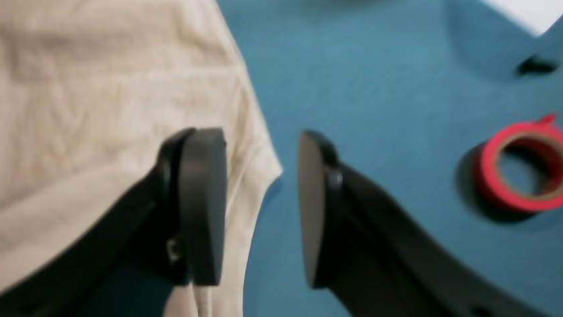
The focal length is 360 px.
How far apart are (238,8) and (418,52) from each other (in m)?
0.12

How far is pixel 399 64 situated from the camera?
0.23 meters

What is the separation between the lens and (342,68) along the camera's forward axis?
23.1 cm

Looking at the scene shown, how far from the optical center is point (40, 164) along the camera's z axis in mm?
221

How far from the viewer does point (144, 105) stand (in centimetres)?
22.8

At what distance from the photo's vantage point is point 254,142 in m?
0.21

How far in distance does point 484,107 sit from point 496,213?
0.06 m

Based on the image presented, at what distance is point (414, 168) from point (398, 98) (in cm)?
4.4

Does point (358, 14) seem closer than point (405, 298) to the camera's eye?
No

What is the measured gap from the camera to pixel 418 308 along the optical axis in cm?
6.0

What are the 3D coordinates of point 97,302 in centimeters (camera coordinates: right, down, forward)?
(-3.1, 2.4, 5.9)

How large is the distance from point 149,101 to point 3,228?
0.12 m

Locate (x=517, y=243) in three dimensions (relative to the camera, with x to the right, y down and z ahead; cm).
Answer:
(12.4, 4.5, 19.7)

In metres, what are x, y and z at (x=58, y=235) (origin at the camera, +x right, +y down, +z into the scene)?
(-0.132, 0.045, 0.204)

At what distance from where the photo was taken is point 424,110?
220 millimetres

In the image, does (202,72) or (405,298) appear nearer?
(405,298)

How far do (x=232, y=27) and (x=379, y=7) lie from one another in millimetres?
96

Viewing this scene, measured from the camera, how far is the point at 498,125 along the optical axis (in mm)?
215

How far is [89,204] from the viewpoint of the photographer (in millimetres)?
207

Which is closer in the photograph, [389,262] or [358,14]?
[389,262]

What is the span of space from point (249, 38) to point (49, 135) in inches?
5.66
